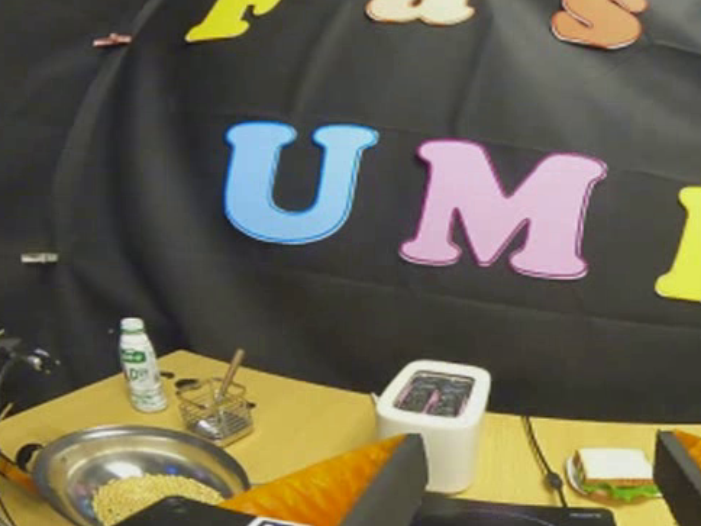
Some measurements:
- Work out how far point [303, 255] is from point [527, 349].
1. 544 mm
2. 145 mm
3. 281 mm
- 1.
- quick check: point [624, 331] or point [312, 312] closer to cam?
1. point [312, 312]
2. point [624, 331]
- 2.
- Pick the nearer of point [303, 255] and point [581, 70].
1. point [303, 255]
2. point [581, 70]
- 2.
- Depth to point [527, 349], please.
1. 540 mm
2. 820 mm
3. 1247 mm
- 2.
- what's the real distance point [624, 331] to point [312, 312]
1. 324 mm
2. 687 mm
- 2.
